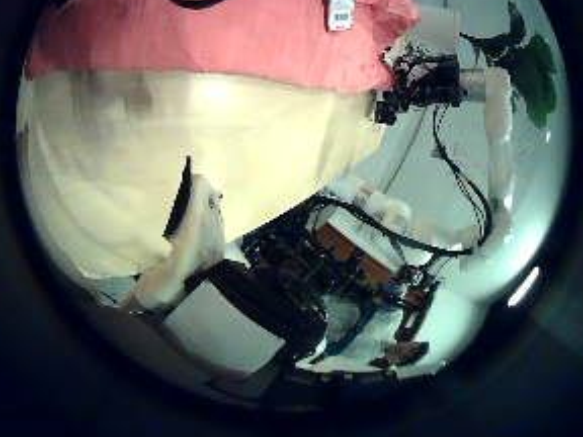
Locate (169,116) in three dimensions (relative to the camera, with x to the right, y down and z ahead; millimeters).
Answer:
(-106, -69, 87)

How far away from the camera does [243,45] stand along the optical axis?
0.061 m

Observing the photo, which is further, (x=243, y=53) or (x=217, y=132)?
(x=217, y=132)

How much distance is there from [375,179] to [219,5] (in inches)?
57.97

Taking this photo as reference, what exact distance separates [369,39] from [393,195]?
1353 millimetres

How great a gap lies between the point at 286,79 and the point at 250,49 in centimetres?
5.6

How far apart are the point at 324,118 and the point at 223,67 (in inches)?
7.99

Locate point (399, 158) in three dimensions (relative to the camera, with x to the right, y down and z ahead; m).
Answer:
(0.854, -0.366, 0.997)

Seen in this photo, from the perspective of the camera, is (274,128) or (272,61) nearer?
(272,61)

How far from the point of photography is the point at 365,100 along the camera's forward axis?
27.5 centimetres

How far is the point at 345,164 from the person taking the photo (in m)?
0.459

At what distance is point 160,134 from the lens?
0.095m

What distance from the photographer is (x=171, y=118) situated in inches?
3.51

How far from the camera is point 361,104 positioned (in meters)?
0.274

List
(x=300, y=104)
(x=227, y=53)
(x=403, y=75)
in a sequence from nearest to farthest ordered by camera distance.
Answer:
(x=227, y=53)
(x=300, y=104)
(x=403, y=75)

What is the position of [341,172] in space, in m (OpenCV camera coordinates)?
(0.163, -0.138, 0.482)

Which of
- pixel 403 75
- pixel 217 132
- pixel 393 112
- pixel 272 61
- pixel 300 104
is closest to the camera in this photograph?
pixel 272 61

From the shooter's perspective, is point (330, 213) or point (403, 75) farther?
point (330, 213)

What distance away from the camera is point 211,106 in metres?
0.102

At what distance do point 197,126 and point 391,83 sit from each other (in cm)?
42.9

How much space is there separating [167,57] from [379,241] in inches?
23.89

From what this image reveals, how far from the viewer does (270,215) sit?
34.3 centimetres

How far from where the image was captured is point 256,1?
3.0 cm
